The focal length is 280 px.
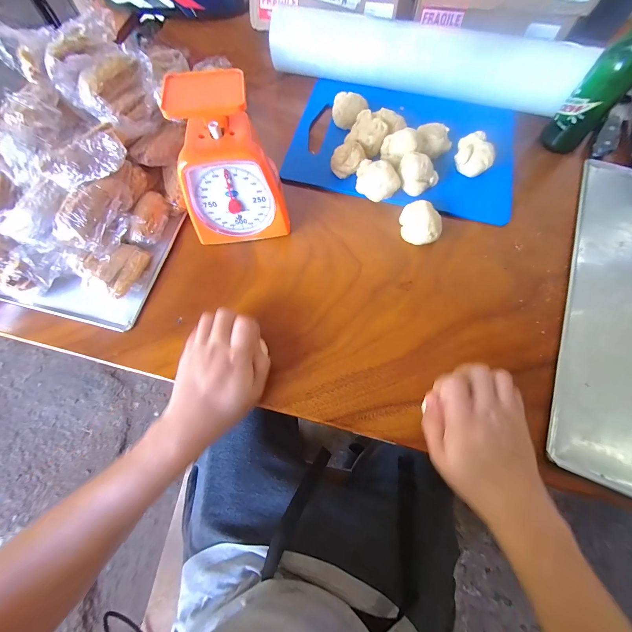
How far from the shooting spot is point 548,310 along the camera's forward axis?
0.344 m

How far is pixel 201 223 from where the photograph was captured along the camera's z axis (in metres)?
0.354

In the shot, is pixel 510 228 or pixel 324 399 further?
pixel 510 228

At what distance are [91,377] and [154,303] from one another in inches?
38.14

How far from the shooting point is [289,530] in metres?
0.406

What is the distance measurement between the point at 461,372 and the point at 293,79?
1.932ft

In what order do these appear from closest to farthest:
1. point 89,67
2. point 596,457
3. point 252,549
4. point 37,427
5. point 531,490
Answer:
1. point 531,490
2. point 596,457
3. point 89,67
4. point 252,549
5. point 37,427

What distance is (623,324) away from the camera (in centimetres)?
33.5

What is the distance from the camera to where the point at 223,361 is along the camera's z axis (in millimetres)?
275

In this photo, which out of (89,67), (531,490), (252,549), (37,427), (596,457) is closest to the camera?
(531,490)

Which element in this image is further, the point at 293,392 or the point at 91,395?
the point at 91,395

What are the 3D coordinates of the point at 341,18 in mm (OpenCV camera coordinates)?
(39, -455, 424)

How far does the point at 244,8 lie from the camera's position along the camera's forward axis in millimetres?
562

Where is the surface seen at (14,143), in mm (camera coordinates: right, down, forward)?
(-341, -195, 314)

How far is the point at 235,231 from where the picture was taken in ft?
1.229

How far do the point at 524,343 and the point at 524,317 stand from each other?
3.4cm

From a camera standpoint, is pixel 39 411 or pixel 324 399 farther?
pixel 39 411

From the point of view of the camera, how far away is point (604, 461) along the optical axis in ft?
0.923

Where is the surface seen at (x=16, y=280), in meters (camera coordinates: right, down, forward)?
(-0.350, -0.042, 0.324)

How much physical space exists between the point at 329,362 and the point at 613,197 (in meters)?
0.480

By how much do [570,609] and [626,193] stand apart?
52.3cm

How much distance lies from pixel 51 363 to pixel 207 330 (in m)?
1.180

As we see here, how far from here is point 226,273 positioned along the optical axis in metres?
0.367
